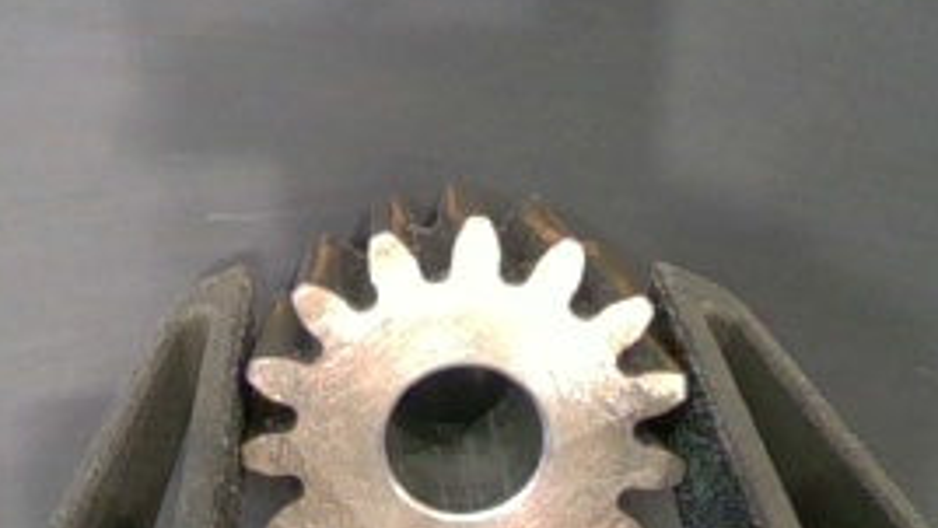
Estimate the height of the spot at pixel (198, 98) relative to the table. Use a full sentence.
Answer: Measured up from the table, the spot at pixel (198, 98) is at 0.0 cm.
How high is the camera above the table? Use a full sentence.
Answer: The lens's height over the table is 13.0 cm.
